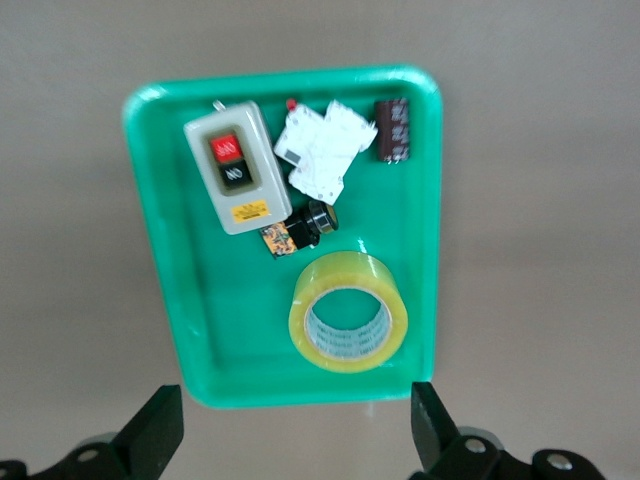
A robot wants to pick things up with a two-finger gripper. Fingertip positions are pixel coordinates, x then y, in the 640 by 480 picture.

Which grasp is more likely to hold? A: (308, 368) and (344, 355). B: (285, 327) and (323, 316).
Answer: B

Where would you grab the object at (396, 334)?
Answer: [[281, 314], [322, 310]]

